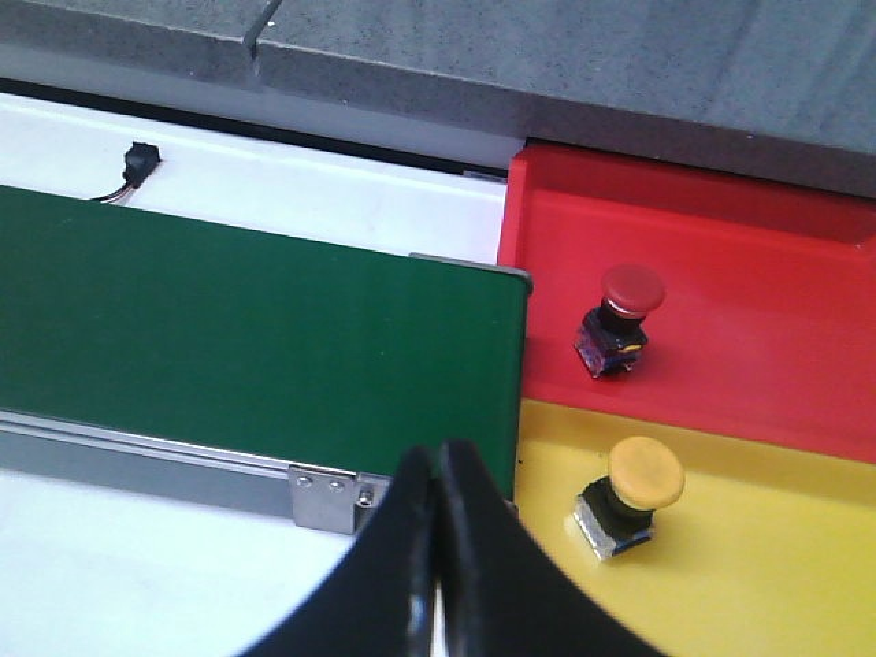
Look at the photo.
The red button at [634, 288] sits 0.32 meters from the gripper's fingertips.
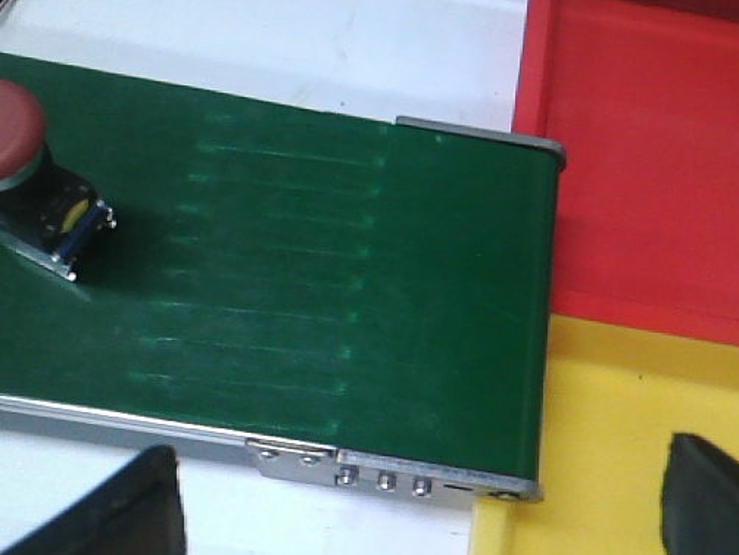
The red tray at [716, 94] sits 0.40 meters from the gripper's fingertips.
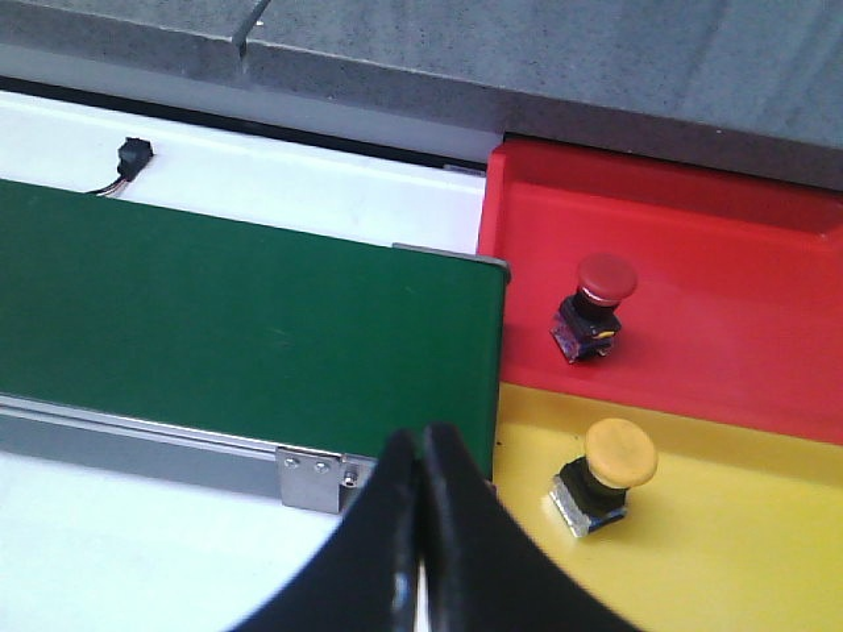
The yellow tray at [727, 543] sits 0.35 meters from the gripper's fingertips.
